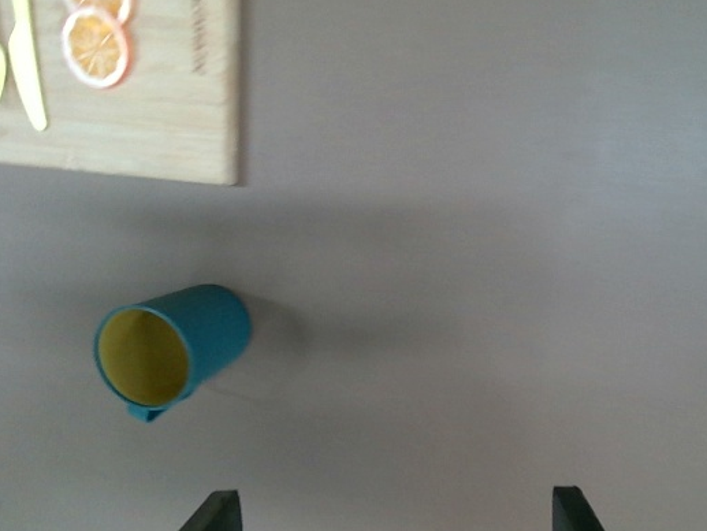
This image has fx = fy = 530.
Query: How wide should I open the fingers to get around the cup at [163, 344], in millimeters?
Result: 71 mm
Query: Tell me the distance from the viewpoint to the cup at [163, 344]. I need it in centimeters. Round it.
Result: 45 cm
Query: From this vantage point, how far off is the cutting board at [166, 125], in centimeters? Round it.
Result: 43 cm
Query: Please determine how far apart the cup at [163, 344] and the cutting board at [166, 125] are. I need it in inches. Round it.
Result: 7 in
